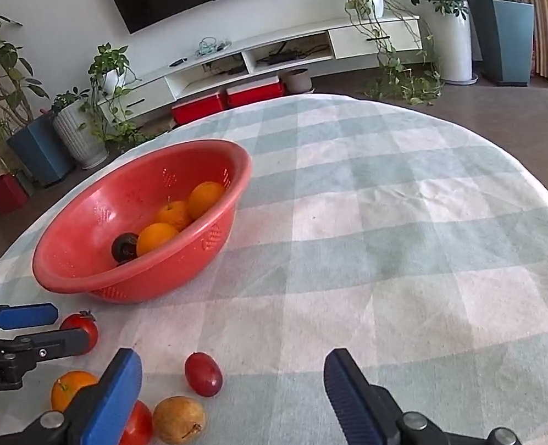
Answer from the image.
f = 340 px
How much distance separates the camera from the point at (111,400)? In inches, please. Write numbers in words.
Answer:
three inches
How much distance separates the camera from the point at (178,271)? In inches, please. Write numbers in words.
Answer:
eight inches
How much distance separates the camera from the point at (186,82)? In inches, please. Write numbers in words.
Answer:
eighty-two inches
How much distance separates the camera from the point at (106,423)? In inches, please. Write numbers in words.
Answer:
three inches
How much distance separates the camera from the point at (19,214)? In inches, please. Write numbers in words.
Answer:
eighty-two inches
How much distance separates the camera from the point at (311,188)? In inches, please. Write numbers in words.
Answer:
twelve inches
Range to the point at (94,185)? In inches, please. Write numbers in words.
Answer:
twelve inches
